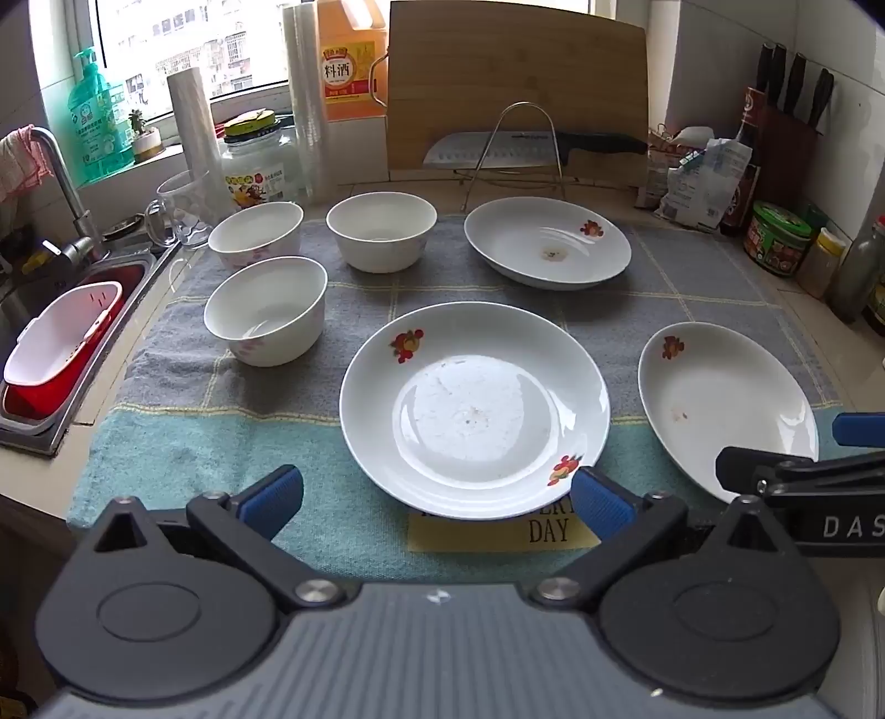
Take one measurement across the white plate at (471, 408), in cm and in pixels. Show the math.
Real size ≈ 17.7 cm
Opposite edges: (339, 410), (609, 410)
Apparent size = 609 - 339 = 270 px
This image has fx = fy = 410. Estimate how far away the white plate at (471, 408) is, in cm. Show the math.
Distance from the camera = focal length × real size / apparent size = 410 × 17.7 / 270 = 26.9 cm
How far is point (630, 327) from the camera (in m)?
0.356
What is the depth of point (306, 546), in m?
0.225
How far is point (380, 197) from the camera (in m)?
0.423
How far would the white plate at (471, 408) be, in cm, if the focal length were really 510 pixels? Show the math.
Distance from the camera = focal length × real size / apparent size = 510 × 17.7 / 270 = 33.4 cm
